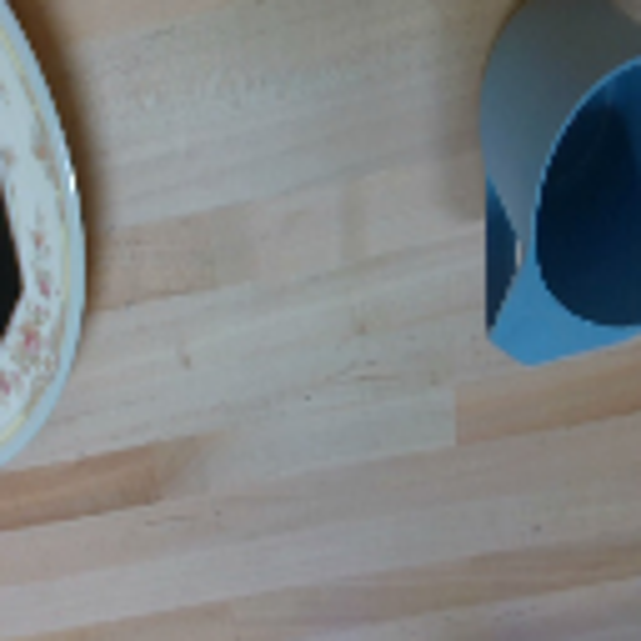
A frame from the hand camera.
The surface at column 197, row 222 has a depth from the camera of 34.0 centimetres.
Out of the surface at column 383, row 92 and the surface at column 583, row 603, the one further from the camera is the surface at column 583, row 603.
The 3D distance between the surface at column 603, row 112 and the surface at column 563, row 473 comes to 17.4 centimetres.
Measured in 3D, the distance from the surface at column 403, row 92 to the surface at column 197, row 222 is 12.1 centimetres.
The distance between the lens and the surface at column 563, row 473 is 39.4 centimetres.
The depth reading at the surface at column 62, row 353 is 34.6 centimetres.
